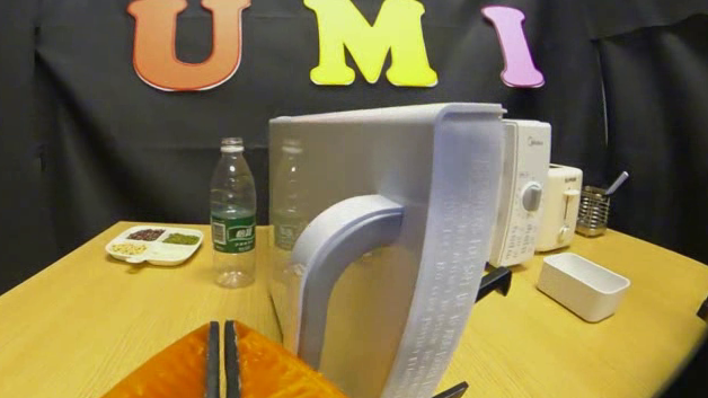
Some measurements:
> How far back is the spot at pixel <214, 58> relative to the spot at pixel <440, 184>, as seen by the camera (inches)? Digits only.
24.1
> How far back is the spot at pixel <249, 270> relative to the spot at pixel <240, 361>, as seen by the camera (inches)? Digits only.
13.6
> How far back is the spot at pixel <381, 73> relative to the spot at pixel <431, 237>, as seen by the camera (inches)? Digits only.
29.3
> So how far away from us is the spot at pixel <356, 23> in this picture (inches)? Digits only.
32.7
